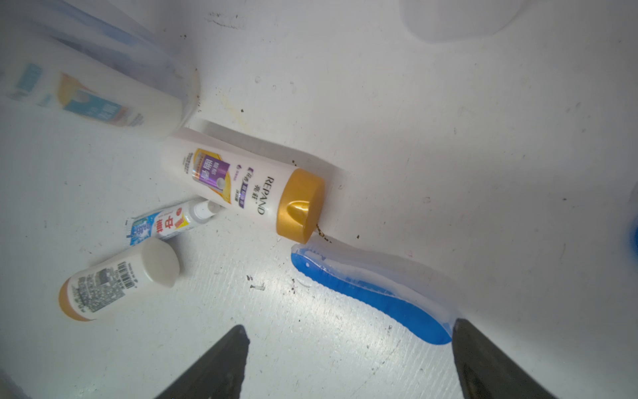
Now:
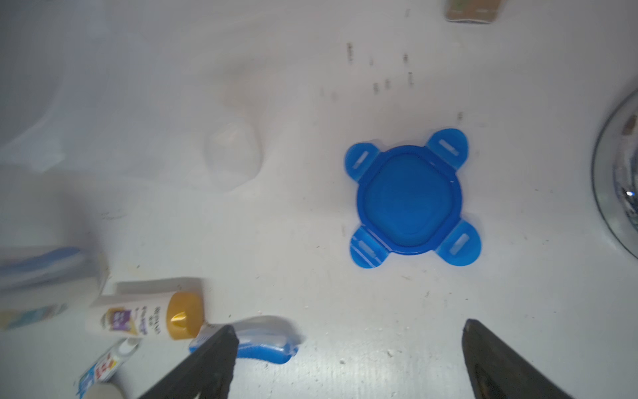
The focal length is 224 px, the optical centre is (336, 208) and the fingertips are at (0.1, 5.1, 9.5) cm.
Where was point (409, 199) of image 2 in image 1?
out of view
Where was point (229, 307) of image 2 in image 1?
[362, 224]
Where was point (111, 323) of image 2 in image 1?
[198, 169]
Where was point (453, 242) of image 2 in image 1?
out of view
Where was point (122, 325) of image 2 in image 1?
[213, 180]
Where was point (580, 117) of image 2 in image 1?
out of view
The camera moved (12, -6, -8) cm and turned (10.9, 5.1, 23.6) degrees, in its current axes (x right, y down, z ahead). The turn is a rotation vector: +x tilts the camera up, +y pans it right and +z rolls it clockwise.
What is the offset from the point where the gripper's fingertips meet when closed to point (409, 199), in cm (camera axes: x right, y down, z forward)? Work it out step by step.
In image 1: out of view, so can't triangulate
Depth ~ 18.8 cm
Right of the camera = (x - centre x) * depth / focal length = (409 - 336) * 18.8 / 224 = 6.1 cm
Down from the camera = (y - centre y) * depth / focal length = (199 - 208) * 18.8 / 224 = -0.8 cm
Offset = (right, down, depth) - fingertips = (6.1, -0.8, 18.8) - (0.1, 5.1, 9.5) = (6.0, -5.9, 9.3) cm
If I closed now, would that point be between the fingertips? no
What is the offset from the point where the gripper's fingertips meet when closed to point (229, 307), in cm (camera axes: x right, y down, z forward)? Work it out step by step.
In image 1: (362, 224)
Lens distortion: small
Corrected for the turn = (362, 224) rotated by (-10.9, -5.1, -23.6) degrees = (356, 258)
Shift in x = 356 - 229 = 127 px
Pixels from centre = 356 - 336 = 20 px
Depth = (focal length * move right - pixels from centre * move ahead) / shift = (224 * 12 - 20 * (-8)) / 127 = (2688 - (-160)) / 127 = 2848 / 127 = 22.4 cm
Right of the camera ~ -10.8 cm
Down from the camera ~ 9.3 cm
Offset = (right, down, depth) - fingertips = (-10.8, 9.3, 22.4) - (0.1, 5.1, 9.5) = (-10.9, 4.2, 12.9) cm
If I closed now, would that point be between the fingertips? no
